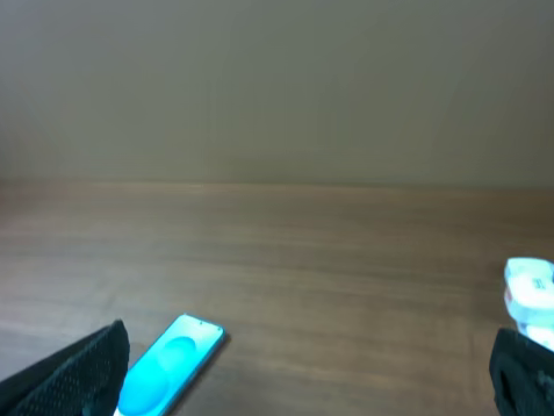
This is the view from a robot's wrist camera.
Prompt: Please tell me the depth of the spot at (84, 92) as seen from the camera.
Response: 28.7 inches

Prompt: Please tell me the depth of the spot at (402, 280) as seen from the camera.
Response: 17.9 inches

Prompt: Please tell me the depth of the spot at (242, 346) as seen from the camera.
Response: 16.1 inches

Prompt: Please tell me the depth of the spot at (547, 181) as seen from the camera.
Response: 22.2 inches

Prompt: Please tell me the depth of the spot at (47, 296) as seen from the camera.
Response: 21.0 inches

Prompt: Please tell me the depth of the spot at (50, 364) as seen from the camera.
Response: 2.9 inches

